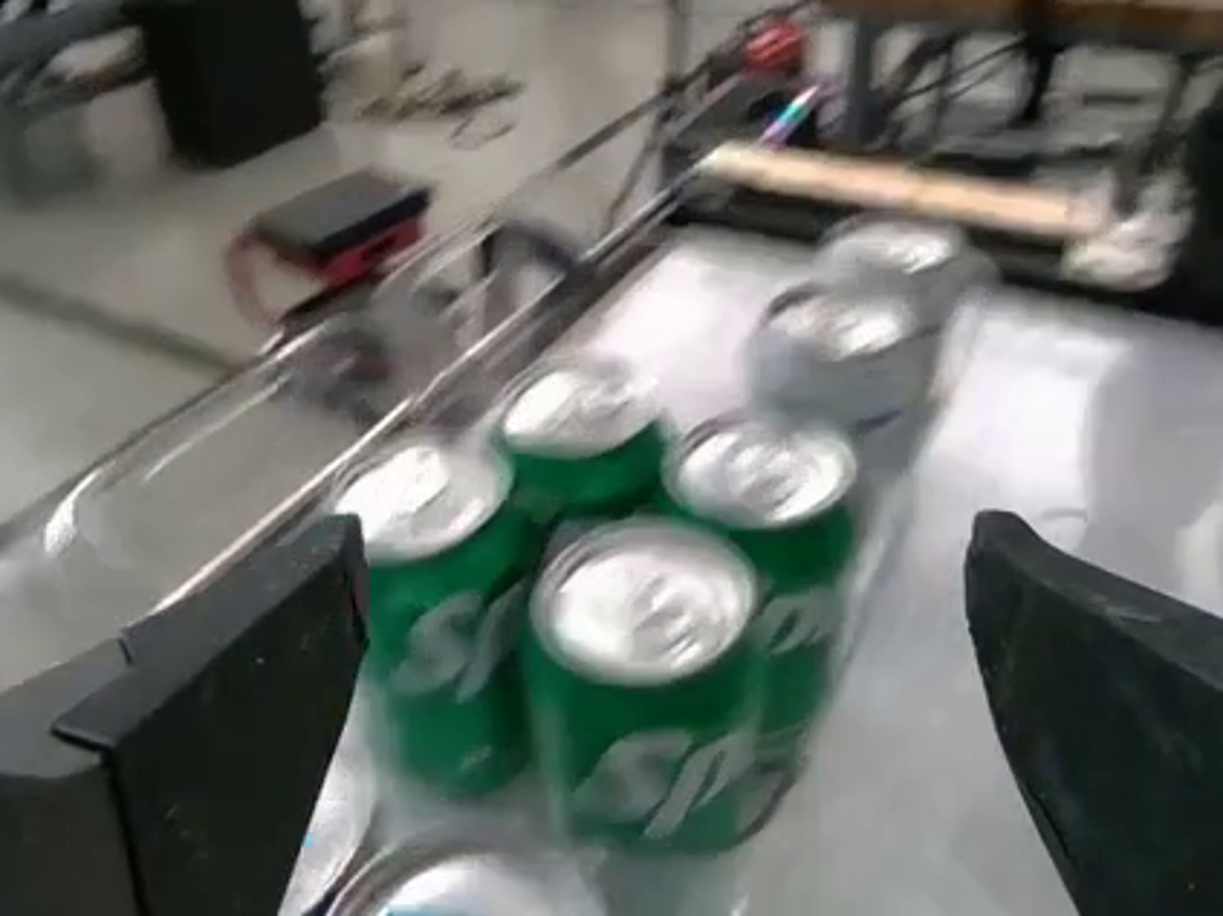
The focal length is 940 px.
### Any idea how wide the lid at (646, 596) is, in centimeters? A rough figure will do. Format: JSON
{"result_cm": 6}

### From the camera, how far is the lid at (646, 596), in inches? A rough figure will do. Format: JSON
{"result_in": 10}

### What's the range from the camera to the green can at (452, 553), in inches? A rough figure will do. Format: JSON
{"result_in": 11}

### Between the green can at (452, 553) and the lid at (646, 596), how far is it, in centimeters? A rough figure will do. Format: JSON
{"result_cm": 6}

